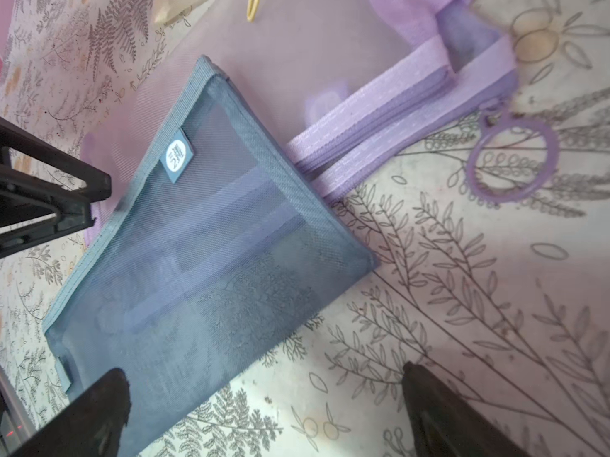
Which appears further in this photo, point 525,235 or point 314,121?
point 314,121

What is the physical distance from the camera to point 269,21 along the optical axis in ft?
0.50

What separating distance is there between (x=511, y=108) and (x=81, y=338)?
0.29 metres

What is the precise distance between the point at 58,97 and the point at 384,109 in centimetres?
37.8

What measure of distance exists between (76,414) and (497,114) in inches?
6.08

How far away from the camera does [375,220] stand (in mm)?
120

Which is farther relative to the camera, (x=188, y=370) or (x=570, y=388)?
(x=188, y=370)

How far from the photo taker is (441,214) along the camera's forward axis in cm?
11.0

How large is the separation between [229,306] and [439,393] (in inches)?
3.89

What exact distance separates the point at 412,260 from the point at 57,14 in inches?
19.80

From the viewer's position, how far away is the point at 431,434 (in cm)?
9.1

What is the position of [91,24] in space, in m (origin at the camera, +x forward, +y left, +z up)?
(0.266, 0.229, 0.204)

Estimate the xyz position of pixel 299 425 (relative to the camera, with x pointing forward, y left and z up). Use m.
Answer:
(0.124, 0.003, -0.081)

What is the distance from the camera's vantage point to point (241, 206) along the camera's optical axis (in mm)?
139

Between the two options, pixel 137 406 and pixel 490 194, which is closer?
pixel 490 194

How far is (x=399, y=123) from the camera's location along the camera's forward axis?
0.389ft

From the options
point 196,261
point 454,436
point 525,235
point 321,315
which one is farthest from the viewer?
point 196,261

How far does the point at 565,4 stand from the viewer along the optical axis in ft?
0.33

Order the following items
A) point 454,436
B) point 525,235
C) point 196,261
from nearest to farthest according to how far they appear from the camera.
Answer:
point 454,436 < point 525,235 < point 196,261

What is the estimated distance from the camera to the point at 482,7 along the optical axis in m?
0.11

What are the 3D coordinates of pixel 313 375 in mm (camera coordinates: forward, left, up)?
(124, -3, -60)

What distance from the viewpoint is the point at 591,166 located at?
0.312ft

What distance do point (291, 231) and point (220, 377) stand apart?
83 millimetres
